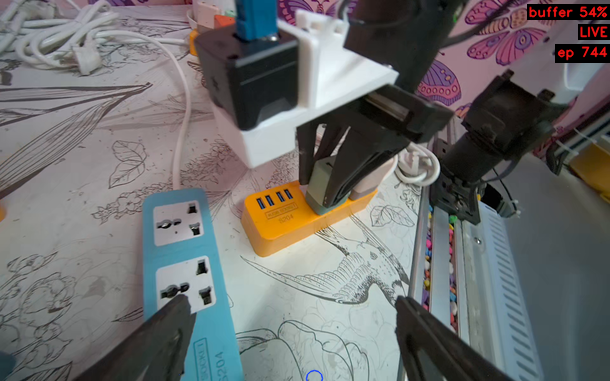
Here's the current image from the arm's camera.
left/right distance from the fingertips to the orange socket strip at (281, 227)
13 mm to the left
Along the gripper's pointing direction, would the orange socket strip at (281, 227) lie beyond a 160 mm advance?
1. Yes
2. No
2
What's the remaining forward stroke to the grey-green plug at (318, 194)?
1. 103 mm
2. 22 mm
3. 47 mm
1
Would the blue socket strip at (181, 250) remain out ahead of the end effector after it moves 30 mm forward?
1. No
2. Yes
2
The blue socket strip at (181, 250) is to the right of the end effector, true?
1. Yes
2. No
2
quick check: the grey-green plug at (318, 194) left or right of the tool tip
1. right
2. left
1
